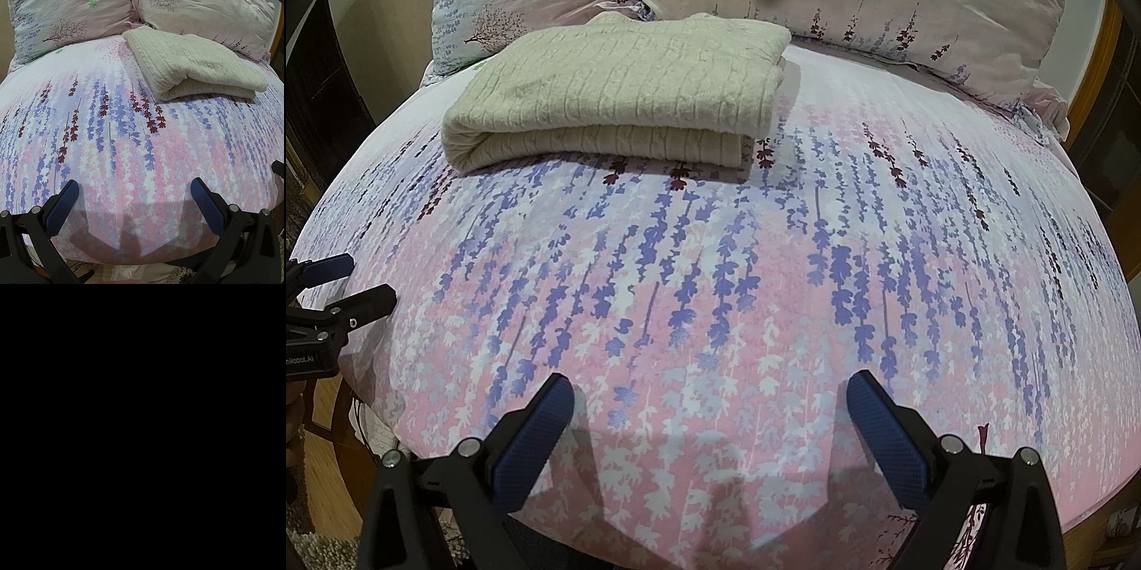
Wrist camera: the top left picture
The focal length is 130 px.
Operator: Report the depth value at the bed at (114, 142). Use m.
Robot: 0.128 m, roughly.
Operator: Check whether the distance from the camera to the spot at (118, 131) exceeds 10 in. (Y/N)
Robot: N
